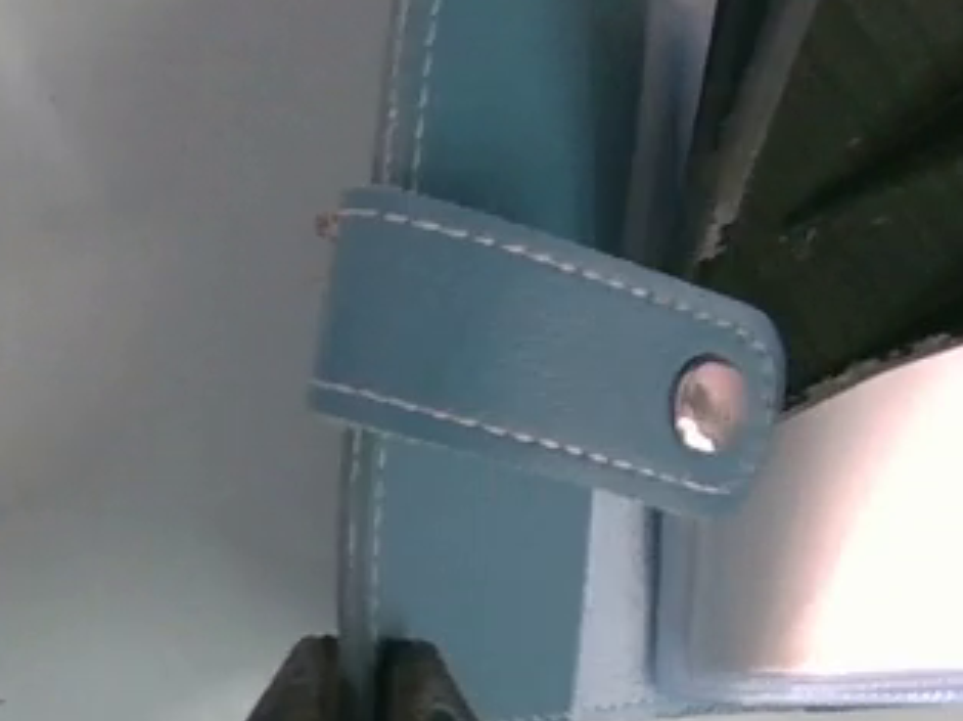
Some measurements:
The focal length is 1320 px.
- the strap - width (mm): 22
